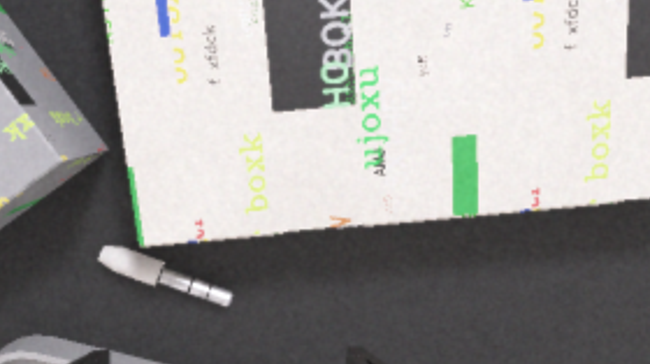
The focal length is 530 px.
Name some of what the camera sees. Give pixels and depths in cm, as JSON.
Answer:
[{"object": "plug", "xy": [161, 274], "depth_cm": 19.8}, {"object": "book", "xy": [437, 5], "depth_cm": 16.9}]

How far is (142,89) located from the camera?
0.162 m

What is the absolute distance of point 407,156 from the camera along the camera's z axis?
0.572 feet

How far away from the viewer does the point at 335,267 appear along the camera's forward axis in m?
0.214

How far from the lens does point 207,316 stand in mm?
210

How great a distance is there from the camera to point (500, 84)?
0.574ft

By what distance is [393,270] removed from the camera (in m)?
0.217
